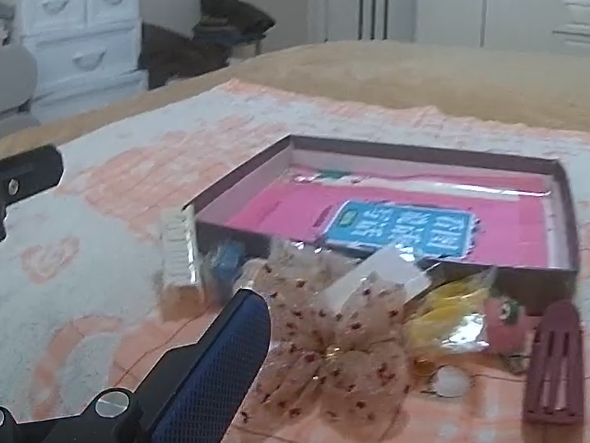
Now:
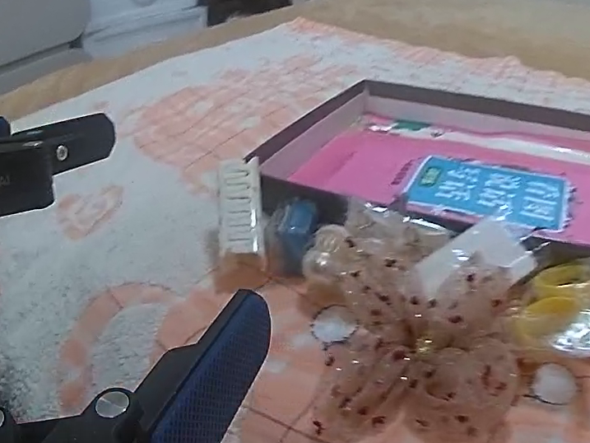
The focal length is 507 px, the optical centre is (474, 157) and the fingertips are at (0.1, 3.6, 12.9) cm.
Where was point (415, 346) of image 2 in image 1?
[326, 352]
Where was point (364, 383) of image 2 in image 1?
[282, 381]
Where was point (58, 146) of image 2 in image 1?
[9, 181]
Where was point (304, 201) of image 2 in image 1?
[234, 241]
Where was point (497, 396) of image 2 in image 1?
[387, 384]
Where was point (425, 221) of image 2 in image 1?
[335, 252]
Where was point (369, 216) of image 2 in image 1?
[288, 249]
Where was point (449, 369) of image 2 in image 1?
[351, 367]
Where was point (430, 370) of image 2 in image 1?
[337, 370]
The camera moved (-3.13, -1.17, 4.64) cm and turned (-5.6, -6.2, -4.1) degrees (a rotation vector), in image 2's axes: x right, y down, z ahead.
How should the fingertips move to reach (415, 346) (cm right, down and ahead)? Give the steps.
Same point in image 1: (326, 352)
Lens distortion: too large to triangulate
Depth ≈ 21.5 cm
Right of the camera ≈ -2.6 cm
Down from the camera ≈ 8.5 cm
From the fingertips = (right, down, depth) − fingertips = (-2.6, 8.5, 21.5) − (0.1, 3.6, 12.9) = (-2.7, 4.9, 8.6) cm
Between the fingers? no
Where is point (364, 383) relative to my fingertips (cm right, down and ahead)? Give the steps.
Same point in image 1: (282, 381)
Lens distortion: too large to triangulate
Depth ≈ 19.2 cm
Right of the camera ≈ -4.5 cm
Down from the camera ≈ 9.4 cm
From the fingertips = (right, down, depth) − fingertips = (-4.5, 9.4, 19.2) − (0.1, 3.6, 12.9) = (-4.6, 5.8, 6.3) cm
Between the fingers? no
